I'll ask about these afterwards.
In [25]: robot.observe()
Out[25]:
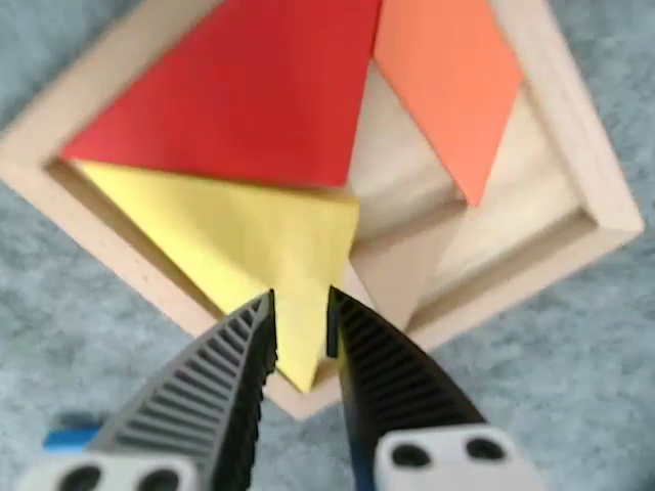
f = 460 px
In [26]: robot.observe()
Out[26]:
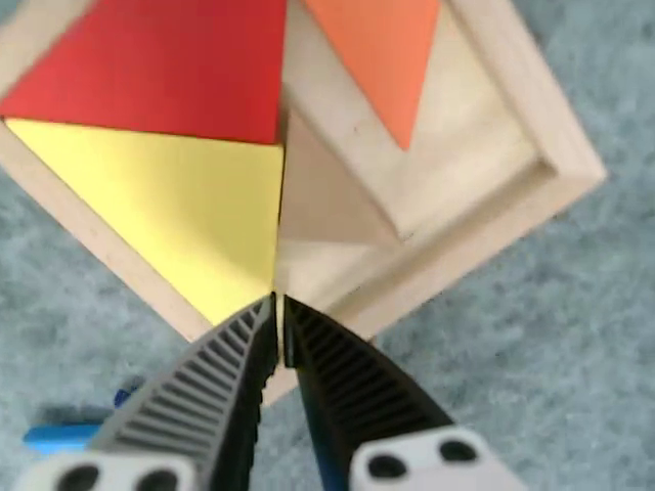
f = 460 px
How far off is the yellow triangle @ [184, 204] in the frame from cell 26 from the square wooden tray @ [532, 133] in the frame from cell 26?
~86 mm

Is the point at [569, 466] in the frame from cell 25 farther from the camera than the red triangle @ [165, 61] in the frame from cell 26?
yes

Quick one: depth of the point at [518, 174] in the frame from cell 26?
~119 mm

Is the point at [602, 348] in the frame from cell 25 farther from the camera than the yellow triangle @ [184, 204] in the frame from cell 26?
yes

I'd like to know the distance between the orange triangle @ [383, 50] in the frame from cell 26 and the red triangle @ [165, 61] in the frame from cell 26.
~48 mm

